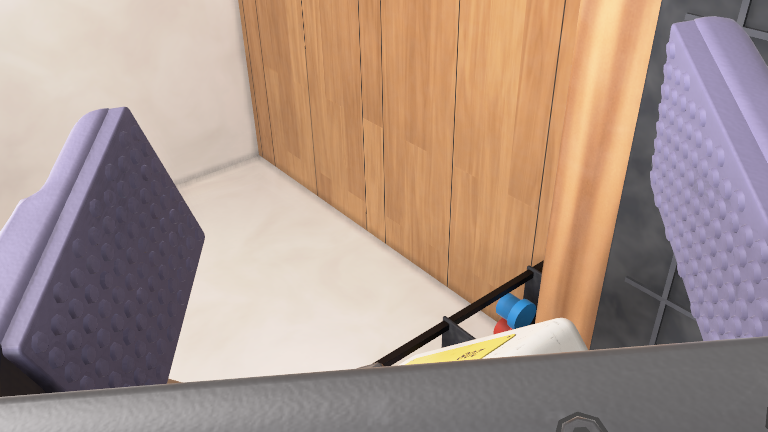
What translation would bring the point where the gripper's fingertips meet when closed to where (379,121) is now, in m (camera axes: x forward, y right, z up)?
(2.524, -0.021, 0.357)

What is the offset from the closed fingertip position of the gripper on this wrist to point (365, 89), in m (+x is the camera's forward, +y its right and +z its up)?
(2.519, -0.076, 0.482)

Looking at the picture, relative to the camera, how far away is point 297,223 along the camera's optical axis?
310.4cm

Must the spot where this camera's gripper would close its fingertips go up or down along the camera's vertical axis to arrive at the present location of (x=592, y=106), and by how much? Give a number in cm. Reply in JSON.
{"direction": "up", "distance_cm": 10.9}

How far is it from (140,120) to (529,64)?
6.428 feet

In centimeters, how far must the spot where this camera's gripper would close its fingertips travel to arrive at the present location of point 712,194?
5.6

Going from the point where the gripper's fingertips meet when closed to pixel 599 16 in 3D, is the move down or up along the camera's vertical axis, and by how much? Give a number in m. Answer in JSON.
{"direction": "up", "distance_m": 0.195}

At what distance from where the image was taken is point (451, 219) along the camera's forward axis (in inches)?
99.19

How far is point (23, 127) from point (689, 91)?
3161 millimetres

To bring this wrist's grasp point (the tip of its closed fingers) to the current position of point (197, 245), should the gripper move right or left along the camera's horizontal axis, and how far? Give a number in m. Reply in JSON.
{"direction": "left", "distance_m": 0.044}

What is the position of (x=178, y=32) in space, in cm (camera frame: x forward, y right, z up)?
(308.7, -93.8, 83.7)

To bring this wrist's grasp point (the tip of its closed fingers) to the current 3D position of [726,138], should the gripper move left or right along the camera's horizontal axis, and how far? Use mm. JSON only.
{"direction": "right", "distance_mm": 43}

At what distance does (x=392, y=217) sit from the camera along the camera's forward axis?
2.836 meters

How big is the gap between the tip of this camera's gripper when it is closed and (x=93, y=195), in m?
0.055

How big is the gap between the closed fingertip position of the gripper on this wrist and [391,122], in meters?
2.488

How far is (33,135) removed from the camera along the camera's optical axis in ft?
9.421

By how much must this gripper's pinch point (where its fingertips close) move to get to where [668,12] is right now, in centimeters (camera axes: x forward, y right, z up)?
(50.5, 26.4, 17.7)

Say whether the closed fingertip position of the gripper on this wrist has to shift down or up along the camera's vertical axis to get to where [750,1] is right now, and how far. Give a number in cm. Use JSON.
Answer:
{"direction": "up", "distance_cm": 16.8}

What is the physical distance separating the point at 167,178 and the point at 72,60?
3.059 metres

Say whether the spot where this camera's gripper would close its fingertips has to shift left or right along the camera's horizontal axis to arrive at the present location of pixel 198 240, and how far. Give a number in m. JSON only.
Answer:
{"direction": "left", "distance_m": 0.044}
